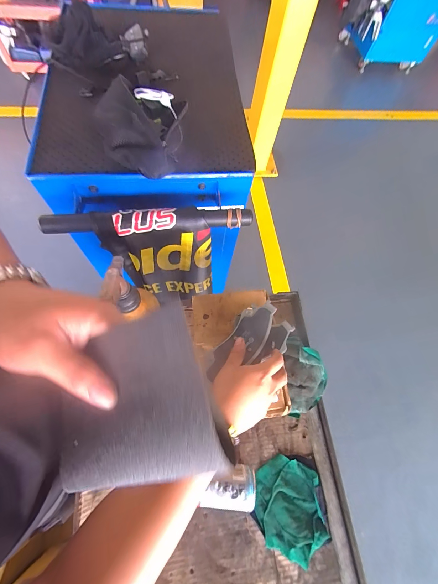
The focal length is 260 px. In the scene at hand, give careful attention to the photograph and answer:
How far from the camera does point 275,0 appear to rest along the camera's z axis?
124.4 cm

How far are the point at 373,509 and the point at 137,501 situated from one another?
138.1 cm

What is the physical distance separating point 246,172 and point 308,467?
0.596 metres

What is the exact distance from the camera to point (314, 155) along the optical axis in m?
2.197

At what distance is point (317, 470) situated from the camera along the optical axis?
19.07 inches

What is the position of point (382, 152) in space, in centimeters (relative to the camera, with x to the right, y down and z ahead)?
(132.8, -112.8, 214.6)

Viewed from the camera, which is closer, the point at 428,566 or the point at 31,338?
the point at 31,338

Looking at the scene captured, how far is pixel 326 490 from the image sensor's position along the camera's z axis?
0.468m

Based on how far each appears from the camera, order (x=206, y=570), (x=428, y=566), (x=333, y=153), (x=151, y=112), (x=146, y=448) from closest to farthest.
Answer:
(x=146, y=448) → (x=206, y=570) → (x=151, y=112) → (x=428, y=566) → (x=333, y=153)

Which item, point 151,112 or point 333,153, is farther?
point 333,153

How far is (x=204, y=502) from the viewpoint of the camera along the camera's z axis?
1.413ft

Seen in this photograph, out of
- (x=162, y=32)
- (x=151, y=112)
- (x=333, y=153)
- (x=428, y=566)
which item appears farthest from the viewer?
(x=333, y=153)

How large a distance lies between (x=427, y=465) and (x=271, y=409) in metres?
1.338

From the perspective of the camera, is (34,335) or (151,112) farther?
(151,112)

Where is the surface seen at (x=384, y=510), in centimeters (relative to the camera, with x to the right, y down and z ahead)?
(72.5, 95.8, 116.2)

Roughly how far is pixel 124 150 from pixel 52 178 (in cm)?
16.3

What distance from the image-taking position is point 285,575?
44.1 cm

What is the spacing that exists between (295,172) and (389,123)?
0.753 m

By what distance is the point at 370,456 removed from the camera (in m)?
1.286

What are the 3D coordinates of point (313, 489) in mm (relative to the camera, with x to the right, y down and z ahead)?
(171, 357, 478)

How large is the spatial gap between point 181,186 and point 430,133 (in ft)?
7.770

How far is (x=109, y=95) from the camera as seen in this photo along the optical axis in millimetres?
519

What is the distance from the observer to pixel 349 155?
2200 mm
